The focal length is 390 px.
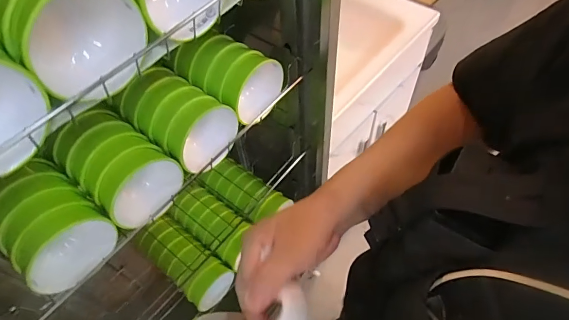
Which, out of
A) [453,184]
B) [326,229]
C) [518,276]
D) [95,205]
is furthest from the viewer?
[95,205]

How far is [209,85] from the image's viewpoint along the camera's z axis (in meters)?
0.598

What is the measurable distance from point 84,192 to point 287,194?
59.1 centimetres

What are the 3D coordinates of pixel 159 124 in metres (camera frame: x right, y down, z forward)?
(-0.179, -0.050, 0.552)

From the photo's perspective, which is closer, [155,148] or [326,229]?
[326,229]

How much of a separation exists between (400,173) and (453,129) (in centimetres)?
8.7

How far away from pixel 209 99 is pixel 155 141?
0.098 m

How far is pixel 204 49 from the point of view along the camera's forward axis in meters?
0.607

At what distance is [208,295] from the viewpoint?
88.0cm

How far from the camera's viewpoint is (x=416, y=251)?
0.313m

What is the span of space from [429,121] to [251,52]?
0.299m

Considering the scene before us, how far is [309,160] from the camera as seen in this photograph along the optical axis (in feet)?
3.310

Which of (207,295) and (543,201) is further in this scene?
(207,295)

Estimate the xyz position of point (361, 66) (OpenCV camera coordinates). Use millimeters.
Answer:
(262, -319, 1317)

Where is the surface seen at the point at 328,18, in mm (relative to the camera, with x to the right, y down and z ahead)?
(68, -222, 605)

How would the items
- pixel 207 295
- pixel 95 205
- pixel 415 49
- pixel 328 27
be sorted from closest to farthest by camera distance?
pixel 95 205 → pixel 328 27 → pixel 207 295 → pixel 415 49

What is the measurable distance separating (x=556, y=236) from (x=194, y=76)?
516mm

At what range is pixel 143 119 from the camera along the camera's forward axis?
0.571 metres

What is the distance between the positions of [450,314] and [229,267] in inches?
27.01

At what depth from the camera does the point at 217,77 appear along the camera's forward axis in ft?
1.957

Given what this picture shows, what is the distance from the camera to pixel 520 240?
0.239 m

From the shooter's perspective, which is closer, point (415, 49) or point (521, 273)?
point (521, 273)

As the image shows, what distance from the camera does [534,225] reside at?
0.234m
